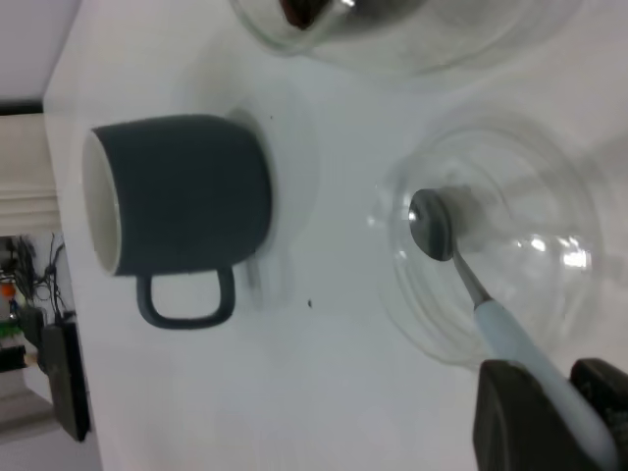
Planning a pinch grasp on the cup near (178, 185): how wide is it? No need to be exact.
approximately 0.10 meters
